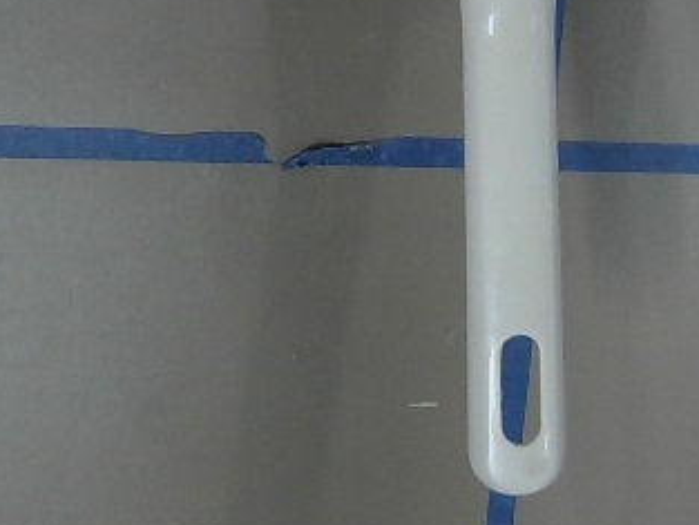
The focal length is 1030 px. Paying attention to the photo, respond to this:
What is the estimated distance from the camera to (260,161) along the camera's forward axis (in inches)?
12.54

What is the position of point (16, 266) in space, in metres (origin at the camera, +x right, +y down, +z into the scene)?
(-0.101, 0.001, 0.331)

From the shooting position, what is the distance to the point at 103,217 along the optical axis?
32.5cm

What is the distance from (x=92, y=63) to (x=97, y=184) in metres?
0.037

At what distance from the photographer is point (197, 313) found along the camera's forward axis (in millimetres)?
339

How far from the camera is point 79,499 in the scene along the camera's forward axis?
365 mm

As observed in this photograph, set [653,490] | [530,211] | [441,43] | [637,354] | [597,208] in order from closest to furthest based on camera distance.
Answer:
[530,211], [441,43], [597,208], [637,354], [653,490]

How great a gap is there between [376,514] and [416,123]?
0.469 feet

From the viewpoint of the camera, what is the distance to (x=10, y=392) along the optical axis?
348mm

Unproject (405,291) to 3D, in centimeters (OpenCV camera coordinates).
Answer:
(1.8, 0.9, 33.7)

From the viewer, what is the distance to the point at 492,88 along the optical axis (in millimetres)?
250

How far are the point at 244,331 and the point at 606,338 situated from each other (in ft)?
0.394

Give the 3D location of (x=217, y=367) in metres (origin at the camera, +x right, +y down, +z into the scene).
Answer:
(-0.042, 0.034, 0.347)

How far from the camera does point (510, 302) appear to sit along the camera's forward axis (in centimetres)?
25.3

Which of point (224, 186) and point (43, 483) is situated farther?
point (43, 483)

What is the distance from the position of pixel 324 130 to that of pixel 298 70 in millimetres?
20

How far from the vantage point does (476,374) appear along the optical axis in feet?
0.850

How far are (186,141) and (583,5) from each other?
0.415 feet

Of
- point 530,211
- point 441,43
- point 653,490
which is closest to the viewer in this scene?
point 530,211

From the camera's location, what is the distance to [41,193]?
0.322 metres

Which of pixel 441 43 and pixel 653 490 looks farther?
pixel 653 490

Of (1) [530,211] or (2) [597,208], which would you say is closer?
(1) [530,211]

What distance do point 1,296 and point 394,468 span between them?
140 mm
